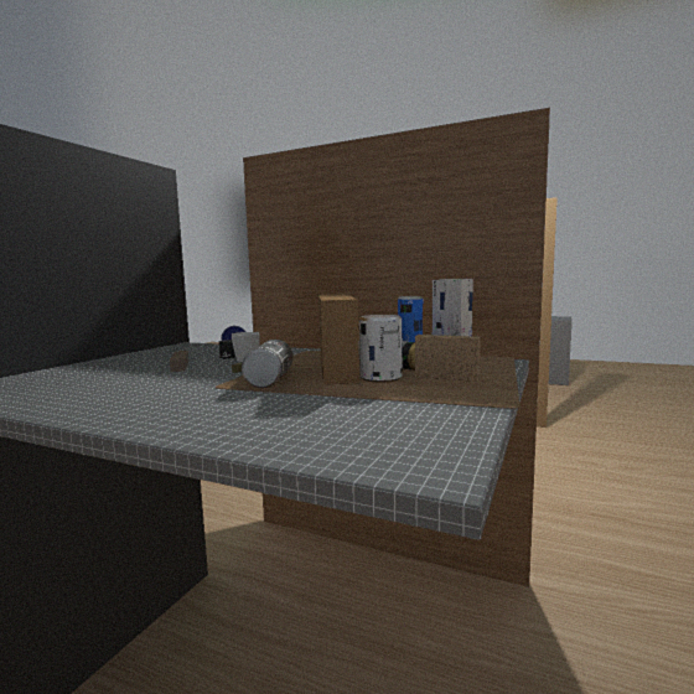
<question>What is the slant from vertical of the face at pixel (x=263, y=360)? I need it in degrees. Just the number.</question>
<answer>1</answer>
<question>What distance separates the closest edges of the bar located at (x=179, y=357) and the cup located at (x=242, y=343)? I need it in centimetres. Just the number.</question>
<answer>9.9</answer>
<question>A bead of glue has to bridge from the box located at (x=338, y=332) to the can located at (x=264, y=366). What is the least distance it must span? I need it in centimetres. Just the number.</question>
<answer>5.4</answer>
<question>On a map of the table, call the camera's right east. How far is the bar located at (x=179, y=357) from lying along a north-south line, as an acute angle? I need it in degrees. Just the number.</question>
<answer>16</answer>
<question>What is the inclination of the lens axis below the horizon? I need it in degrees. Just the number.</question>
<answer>9</answer>
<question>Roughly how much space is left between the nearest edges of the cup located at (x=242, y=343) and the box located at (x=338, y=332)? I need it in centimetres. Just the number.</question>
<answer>13.6</answer>
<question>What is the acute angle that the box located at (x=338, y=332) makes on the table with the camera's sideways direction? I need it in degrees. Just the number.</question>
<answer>85</answer>
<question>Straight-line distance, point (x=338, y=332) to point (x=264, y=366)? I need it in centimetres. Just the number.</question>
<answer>13.4</answer>
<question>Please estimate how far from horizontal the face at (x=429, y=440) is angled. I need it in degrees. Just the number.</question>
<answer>0</answer>
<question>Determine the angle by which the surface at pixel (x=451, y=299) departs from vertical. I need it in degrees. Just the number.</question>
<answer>0</answer>
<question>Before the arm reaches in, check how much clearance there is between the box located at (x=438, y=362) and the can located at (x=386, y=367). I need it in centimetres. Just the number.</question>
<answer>2.4</answer>
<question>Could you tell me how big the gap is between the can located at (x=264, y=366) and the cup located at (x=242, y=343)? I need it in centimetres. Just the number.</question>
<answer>13.6</answer>
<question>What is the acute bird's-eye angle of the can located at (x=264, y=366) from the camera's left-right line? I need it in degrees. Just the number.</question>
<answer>87</answer>
